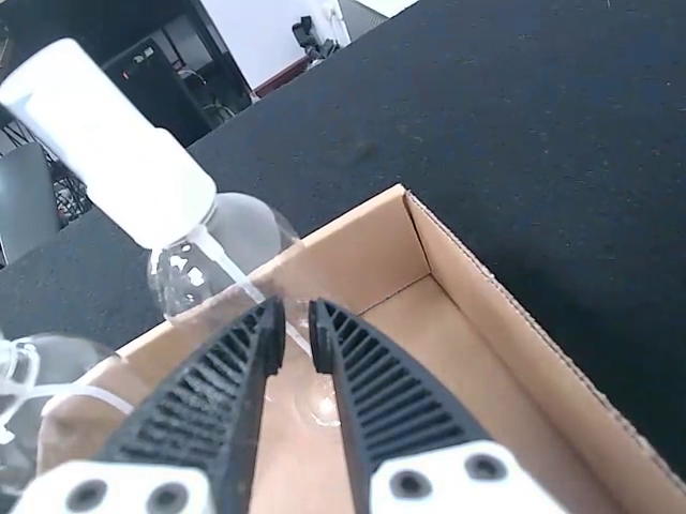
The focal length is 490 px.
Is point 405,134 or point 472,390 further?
point 405,134

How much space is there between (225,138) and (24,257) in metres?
0.156

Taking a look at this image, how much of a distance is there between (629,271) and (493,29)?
0.170 meters

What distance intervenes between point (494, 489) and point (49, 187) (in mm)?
592

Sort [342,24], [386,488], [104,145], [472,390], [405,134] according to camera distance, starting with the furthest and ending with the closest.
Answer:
[342,24]
[405,134]
[472,390]
[104,145]
[386,488]

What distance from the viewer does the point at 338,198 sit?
245 mm

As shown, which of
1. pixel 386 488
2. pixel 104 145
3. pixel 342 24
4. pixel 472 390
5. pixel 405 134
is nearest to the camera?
pixel 386 488

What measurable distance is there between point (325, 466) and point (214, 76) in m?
1.325

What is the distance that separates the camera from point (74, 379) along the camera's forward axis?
0.124m

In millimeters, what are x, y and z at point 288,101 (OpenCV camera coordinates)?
(-31, -97, 313)

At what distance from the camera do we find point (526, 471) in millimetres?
146

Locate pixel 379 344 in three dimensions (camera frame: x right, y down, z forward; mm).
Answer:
(10, 21, 110)

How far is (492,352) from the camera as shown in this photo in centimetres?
17.0

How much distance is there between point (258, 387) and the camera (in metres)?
0.109

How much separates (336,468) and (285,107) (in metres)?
0.221

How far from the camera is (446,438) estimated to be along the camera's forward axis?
0.088m

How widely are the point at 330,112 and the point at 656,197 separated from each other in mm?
174

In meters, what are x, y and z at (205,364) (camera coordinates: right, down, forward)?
(-0.029, 0.024, 0.106)

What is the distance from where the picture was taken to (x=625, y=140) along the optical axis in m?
0.202

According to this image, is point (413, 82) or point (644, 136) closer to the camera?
point (644, 136)

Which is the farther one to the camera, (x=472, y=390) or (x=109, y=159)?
(x=472, y=390)

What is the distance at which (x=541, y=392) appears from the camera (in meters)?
0.145

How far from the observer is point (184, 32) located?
123.6 cm
